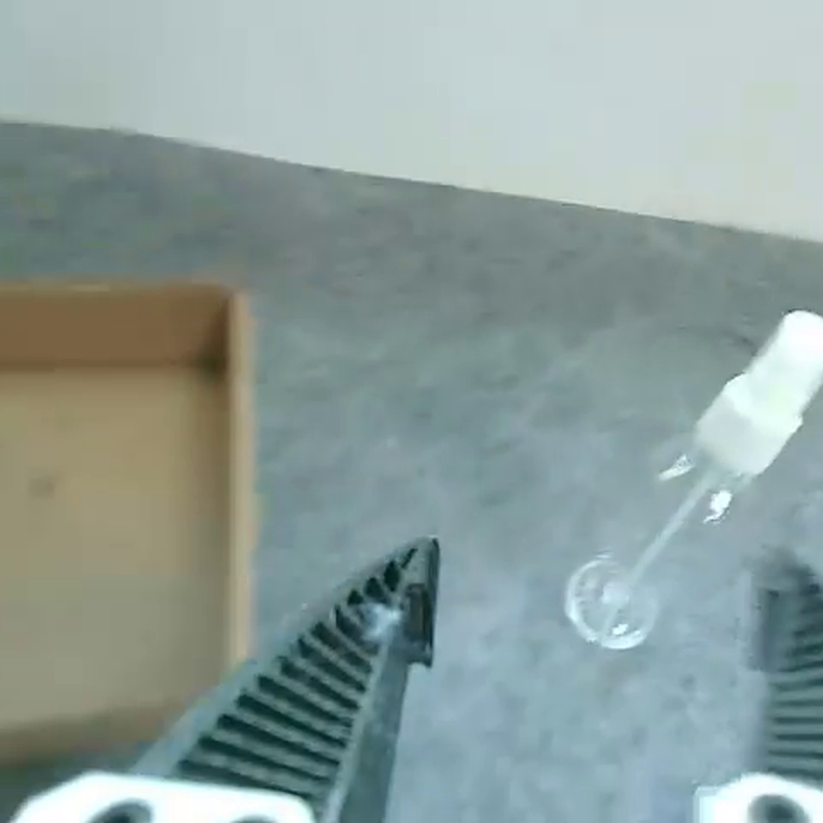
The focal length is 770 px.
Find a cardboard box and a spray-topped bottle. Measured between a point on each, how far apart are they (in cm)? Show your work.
Cardboard box: at (100, 419), depth ≈ 29.8 cm
Spray-topped bottle: at (755, 415), depth ≈ 20.6 cm
Difference across the image ≈ 22.3 cm
Depth difference = 29.8 − 20.6 = 9.2 cm
Straight-line distance = √(difference across the image² + depth difference²) = √(22.3² + 9.2²) = 24.1 cm
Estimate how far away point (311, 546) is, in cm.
28.7
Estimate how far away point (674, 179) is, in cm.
45.5
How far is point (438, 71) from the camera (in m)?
0.394
